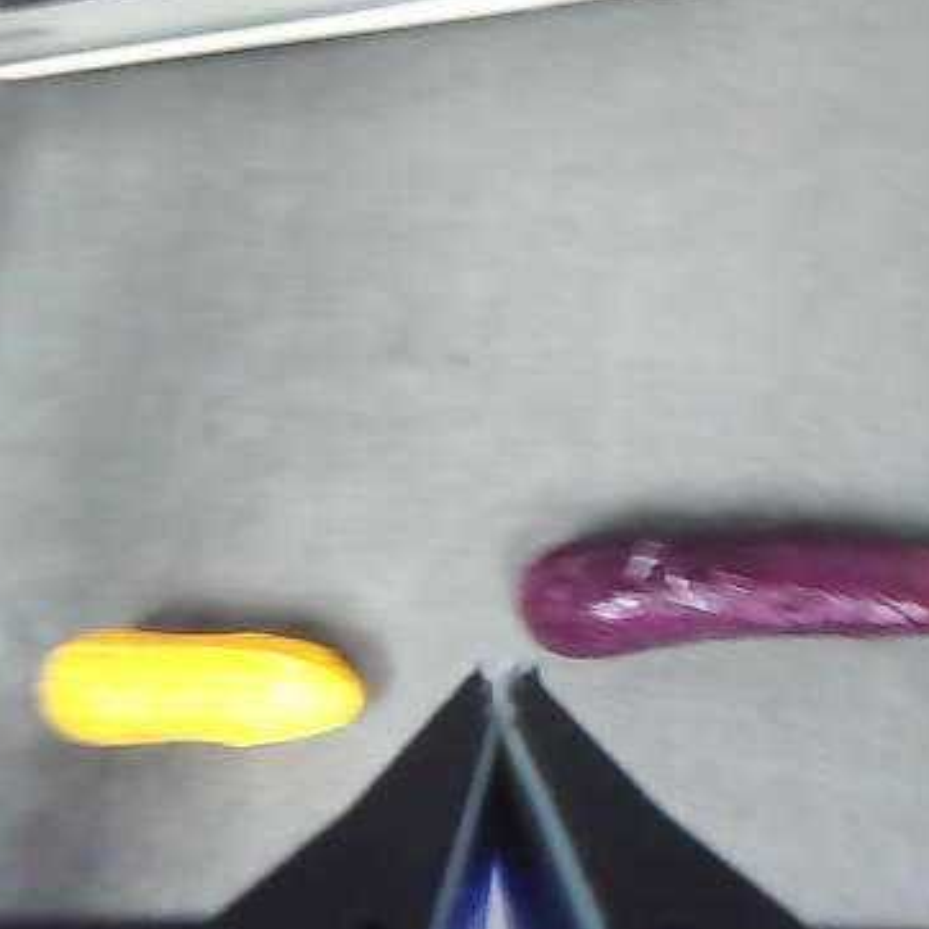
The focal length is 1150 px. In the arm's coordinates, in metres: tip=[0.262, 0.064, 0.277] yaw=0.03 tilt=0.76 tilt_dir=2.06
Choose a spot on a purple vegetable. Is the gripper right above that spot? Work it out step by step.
Purple vegetable: pixel (601, 594)
Going straight down, the gripper lands at: (828, 782)
Offset right in the picture ≈ -0.062 m
Offset up in the picture ≈ 0.058 m
Picture right, in the arm's axes = (cos(yaw), sin(yaw)) = (cos(0.03), sin(0.03)) = (1.000, 0.030)
Picture up, in the arm's axes = (-sin(yaw), cos(yaw)) = (-0.030, 1.000)
Move = offset right * picture right + offset up * picture up = -0.062 * (1.000, 0.030) + 0.058 * (-0.030, 1.000) = (-0.064, 0.056) m
Target = tip + move = (0.262, 0.064) + (-0.064, 0.056) = (0.198, 0.120) m
Length of the move = sqrt((-0.064)^2 + 0.056^2) = 0.085 m
Lined up (within 0.02 m)? 0.085 >= 0.02, so no
